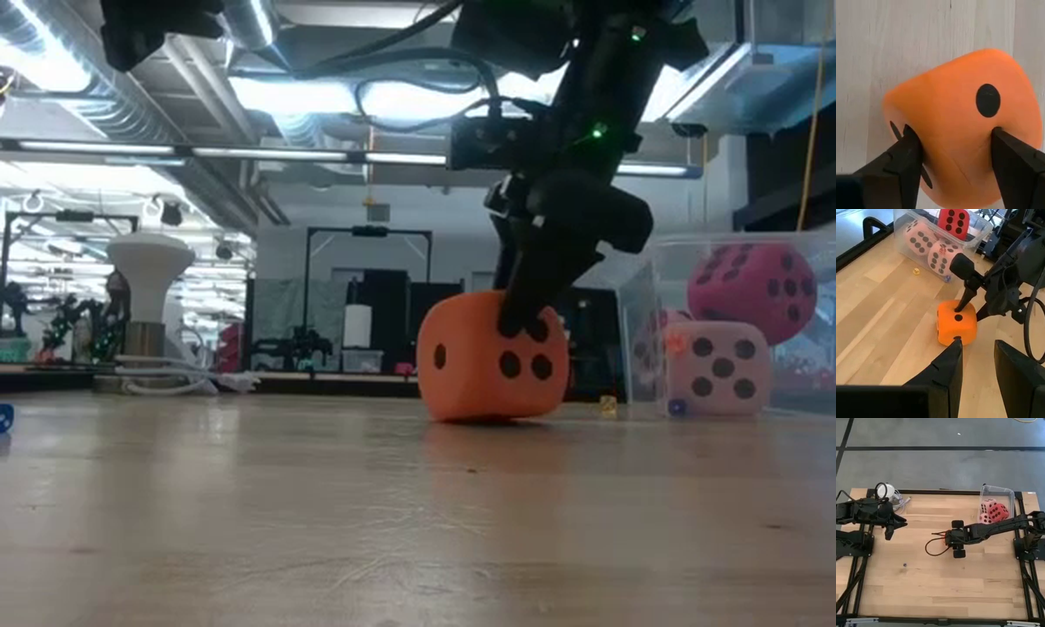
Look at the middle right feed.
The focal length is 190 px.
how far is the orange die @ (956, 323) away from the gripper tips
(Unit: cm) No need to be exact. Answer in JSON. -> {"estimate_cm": 27}
